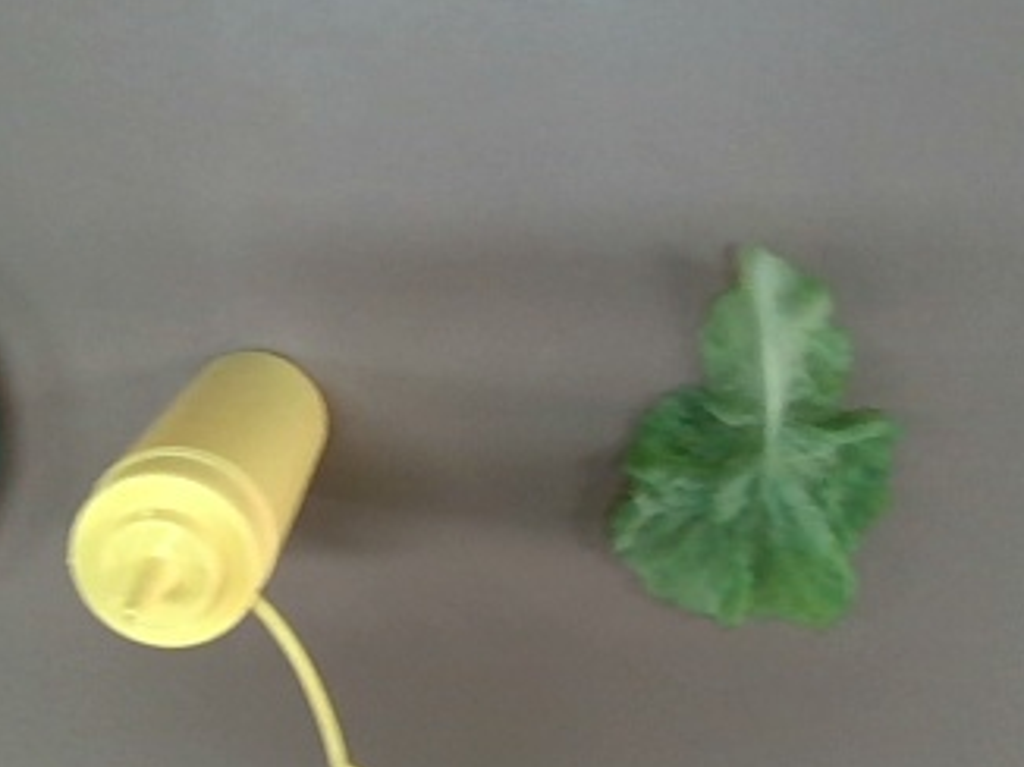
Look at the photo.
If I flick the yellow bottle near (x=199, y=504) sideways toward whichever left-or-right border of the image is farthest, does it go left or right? right
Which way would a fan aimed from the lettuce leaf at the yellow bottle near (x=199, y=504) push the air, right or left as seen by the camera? left
